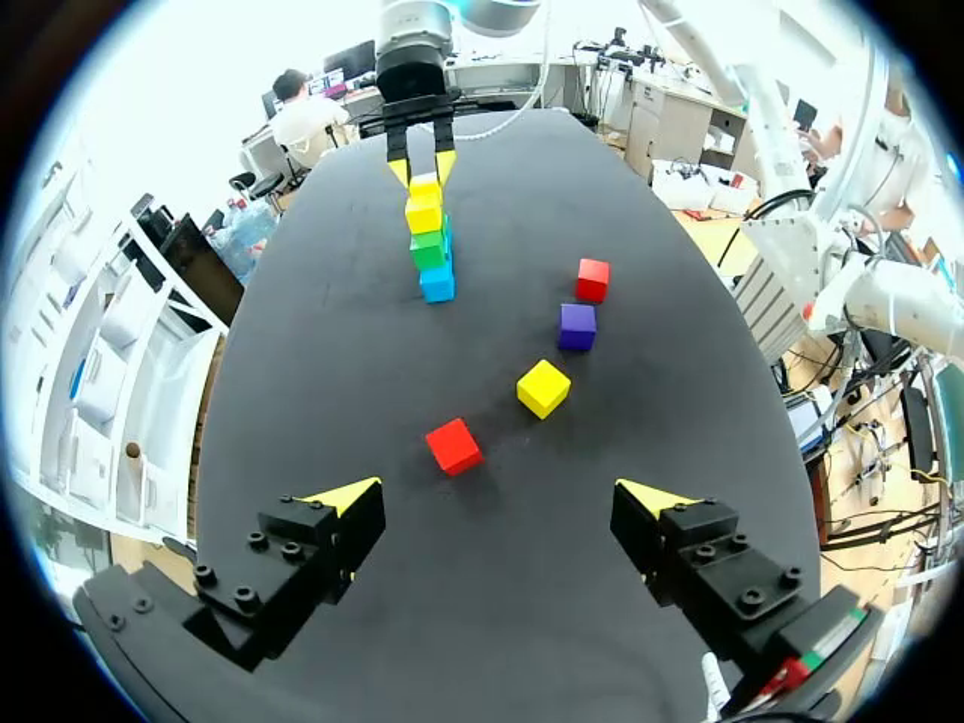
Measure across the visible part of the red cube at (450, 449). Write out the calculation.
Physical size ≈ 3.1 cm
Edges: (435, 458), (472, 438)
Size in pixels = √((472 - 435)² + (458 - 438)²) = 42 px
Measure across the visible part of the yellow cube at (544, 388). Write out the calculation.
Physical size ≈ 3.4 cm
Edges: (527, 372), (558, 402)
Size in pixels = √((558 - 527)² + (402 - 372)²) = 43 px
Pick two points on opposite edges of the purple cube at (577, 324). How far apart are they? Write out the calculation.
Physical size ≈ 4.0 cm
Edges: (575, 350), (579, 305)
Size in pixels = √((579 - 575)² + (350 - 305)²) = 45 px
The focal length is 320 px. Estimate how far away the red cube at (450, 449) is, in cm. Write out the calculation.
Distance = focal length × physical size / size in pixels = 320 × 3.1 / 42 = 23.6 cm
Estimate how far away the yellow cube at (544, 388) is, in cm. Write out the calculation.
Distance = focal length × physical size / size in pixels = 320 × 3.4 / 43 = 25.3 cm
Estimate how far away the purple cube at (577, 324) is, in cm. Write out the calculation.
Distance = focal length × physical size / size in pixels = 320 × 4.0 / 45 = 28.4 cm
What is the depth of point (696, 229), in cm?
151.6
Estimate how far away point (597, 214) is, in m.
0.39
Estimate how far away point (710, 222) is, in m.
1.56
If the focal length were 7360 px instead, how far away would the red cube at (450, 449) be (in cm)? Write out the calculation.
Distance = focal length × physical size / size in pixels = 7360 × 3.1 / 42 = 543.2 cm
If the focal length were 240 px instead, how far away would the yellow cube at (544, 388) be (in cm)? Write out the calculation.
Distance = focal length × physical size / size in pixels = 240 × 3.4 / 43 = 19.0 cm
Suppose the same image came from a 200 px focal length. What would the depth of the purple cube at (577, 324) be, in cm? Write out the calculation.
Distance = focal length × physical size / size in pixels = 200 × 4.0 / 45 = 17.8 cm
